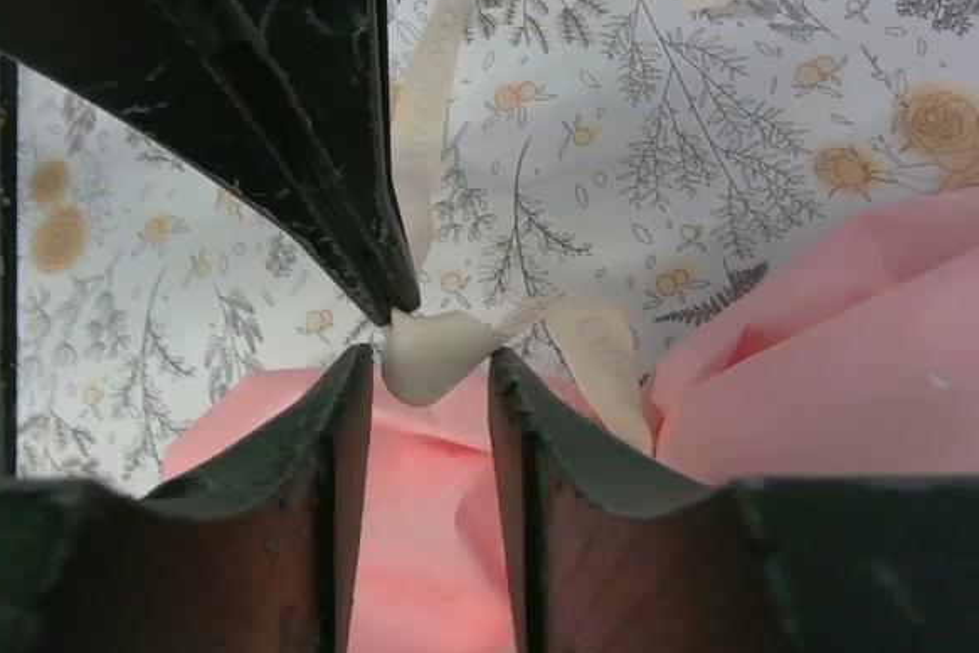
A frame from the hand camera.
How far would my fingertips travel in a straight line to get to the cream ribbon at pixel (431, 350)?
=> 1.2 cm
